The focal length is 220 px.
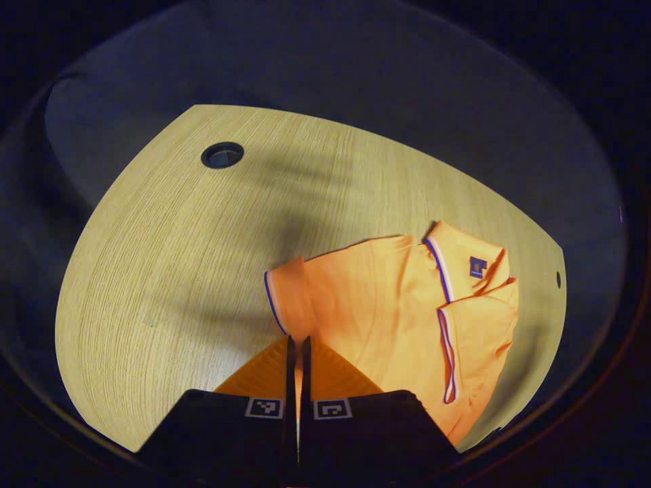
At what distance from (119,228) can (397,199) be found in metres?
0.35

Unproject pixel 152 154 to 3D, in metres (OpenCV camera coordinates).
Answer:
(-0.258, -0.161, 0.228)

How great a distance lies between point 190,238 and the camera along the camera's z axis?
189mm

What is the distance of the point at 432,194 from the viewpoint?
28.4 cm

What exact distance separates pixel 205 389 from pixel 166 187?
0.26 m

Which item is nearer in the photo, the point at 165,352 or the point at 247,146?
the point at 165,352

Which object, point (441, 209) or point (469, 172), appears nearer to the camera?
point (441, 209)

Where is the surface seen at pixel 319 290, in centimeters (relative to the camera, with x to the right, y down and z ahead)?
(-0.5, 4.7, 19.0)

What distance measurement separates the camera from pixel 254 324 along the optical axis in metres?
0.17

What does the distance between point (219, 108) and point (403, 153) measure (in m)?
0.33

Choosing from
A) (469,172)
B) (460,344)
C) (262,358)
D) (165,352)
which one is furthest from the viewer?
(469,172)

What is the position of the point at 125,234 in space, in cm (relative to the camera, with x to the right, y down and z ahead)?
(-23.4, -1.6, 17.6)

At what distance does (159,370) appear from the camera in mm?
127

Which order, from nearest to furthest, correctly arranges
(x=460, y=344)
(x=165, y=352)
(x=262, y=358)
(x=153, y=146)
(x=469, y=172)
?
(x=262, y=358) → (x=165, y=352) → (x=460, y=344) → (x=153, y=146) → (x=469, y=172)

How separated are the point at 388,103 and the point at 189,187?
30.6 cm

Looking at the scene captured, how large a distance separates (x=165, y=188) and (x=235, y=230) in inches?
4.97

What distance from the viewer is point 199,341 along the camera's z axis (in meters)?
0.15

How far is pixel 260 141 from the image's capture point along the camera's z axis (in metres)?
0.26

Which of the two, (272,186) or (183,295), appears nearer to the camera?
(183,295)

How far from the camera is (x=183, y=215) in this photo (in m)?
0.20

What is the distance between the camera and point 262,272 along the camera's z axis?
0.19 m

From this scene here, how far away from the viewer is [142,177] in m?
0.21

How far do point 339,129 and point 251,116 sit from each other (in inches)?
5.77
